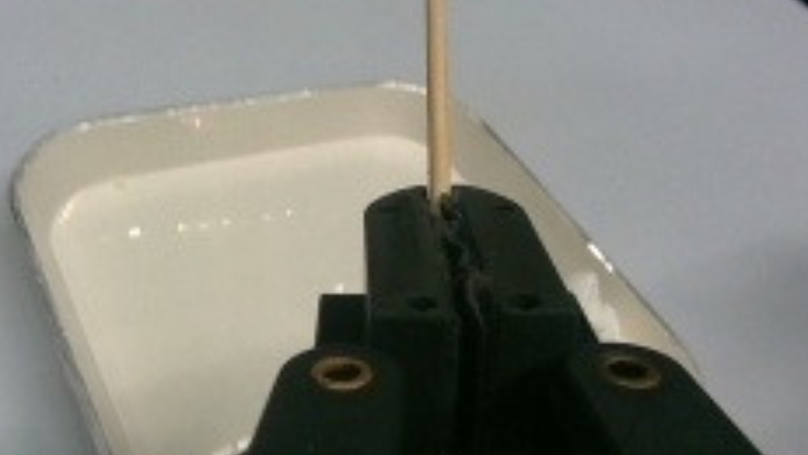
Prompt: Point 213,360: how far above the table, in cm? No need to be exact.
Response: about 0 centimetres

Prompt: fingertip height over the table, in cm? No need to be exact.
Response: about 8 centimetres

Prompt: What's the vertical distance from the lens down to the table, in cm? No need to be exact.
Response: about 16 centimetres

